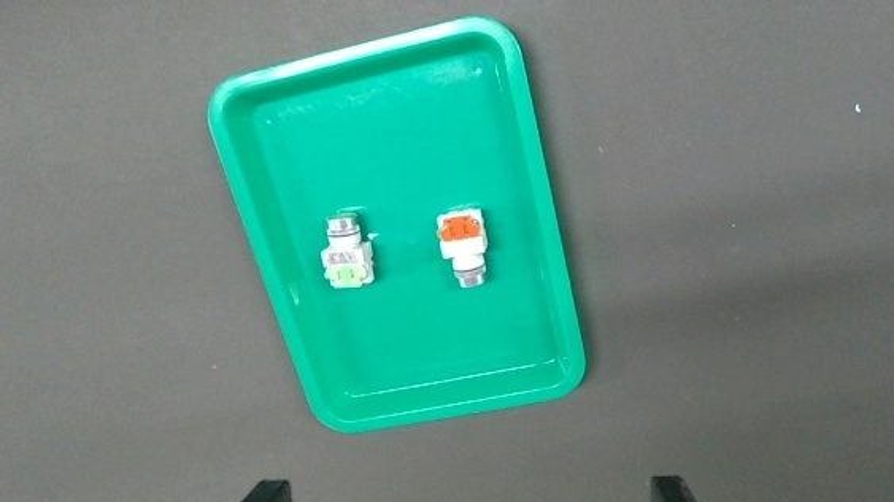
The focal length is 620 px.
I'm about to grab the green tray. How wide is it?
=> 26.3 cm.
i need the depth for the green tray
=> 52.1 cm.
